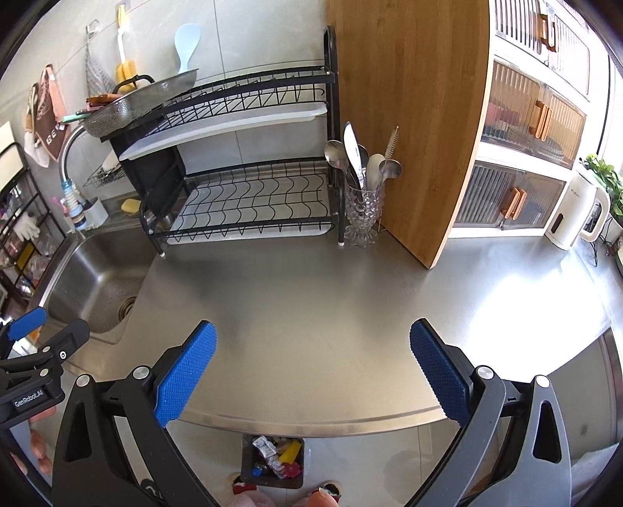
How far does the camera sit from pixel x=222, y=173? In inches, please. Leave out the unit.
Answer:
23.2
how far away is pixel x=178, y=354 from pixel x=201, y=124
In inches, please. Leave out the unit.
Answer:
13.6
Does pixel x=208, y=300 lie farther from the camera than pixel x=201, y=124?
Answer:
Yes.
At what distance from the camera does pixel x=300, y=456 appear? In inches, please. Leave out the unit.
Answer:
23.9
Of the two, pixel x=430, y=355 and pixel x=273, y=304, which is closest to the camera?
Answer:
pixel x=430, y=355
